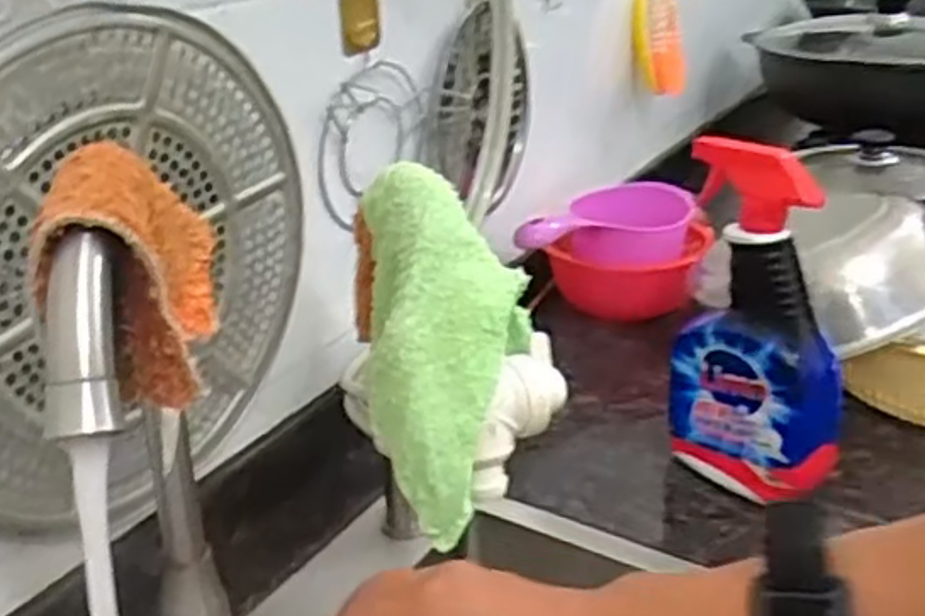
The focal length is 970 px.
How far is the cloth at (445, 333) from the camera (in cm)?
54.6
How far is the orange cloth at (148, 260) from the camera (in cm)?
41.5
